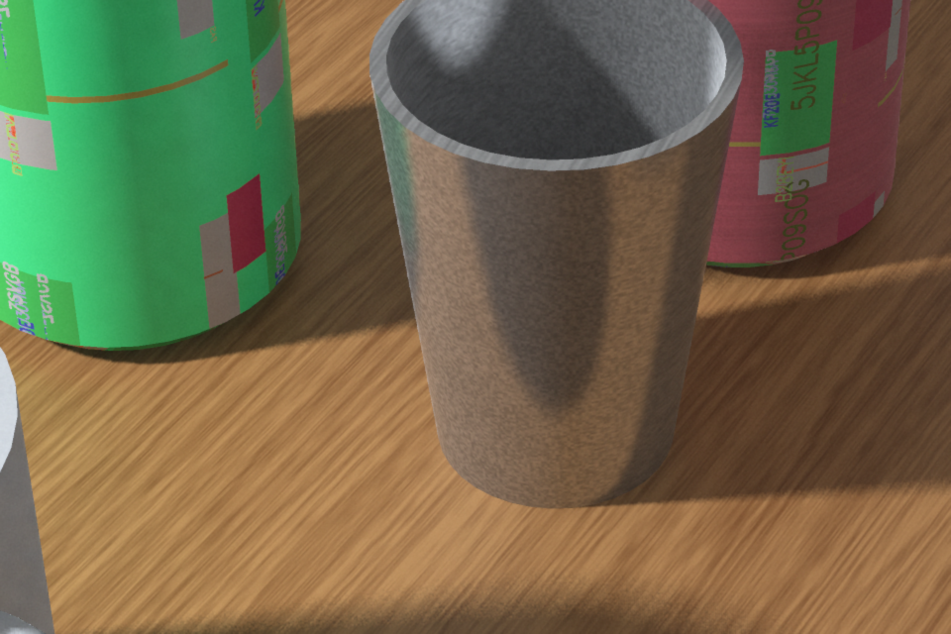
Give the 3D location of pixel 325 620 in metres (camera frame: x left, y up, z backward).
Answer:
(0.027, -0.055, -0.526)

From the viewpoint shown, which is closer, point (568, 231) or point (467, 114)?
point (568, 231)

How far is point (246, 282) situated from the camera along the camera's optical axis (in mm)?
580

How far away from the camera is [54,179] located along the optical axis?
0.550 m

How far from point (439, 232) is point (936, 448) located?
0.116 m

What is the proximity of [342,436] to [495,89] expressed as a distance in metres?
0.075

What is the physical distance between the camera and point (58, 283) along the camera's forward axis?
567 mm

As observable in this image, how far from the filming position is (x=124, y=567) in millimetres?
537

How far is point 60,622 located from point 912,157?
21.8 cm

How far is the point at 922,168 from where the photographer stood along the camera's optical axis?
626 mm

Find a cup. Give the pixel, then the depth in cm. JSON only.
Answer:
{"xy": [556, 245], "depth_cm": 49.6}

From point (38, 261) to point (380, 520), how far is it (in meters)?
0.086

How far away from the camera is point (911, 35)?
665 millimetres

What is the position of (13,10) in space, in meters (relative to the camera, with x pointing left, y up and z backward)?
(0.084, 0.056, -0.527)

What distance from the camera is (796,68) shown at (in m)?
0.563

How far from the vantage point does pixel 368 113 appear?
2.118 feet

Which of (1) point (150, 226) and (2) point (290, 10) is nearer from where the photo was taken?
(1) point (150, 226)

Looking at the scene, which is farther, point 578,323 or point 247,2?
point 247,2
